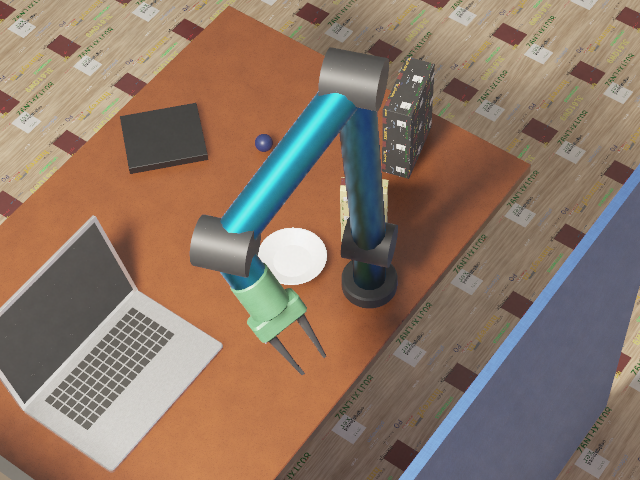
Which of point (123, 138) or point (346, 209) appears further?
point (123, 138)

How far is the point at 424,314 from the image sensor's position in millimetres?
3852

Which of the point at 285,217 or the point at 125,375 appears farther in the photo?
the point at 285,217

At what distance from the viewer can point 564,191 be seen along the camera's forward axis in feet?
13.37

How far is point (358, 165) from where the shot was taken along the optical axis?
2498mm

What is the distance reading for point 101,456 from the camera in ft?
9.03

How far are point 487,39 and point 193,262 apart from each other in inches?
89.42

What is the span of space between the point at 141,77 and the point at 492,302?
1.29m

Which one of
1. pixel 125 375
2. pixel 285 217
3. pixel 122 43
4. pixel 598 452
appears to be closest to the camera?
pixel 125 375

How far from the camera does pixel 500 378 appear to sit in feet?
8.25

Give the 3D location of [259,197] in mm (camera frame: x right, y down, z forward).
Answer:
(-96, -68, 2320)

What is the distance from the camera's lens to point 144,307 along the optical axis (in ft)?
9.65

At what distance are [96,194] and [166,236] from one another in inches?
7.66

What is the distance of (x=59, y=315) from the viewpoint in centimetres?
282.5

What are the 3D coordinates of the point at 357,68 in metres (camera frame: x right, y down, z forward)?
(0.059, -0.268, 2.270)

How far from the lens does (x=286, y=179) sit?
2314 millimetres

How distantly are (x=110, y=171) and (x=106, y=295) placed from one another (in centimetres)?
36.5
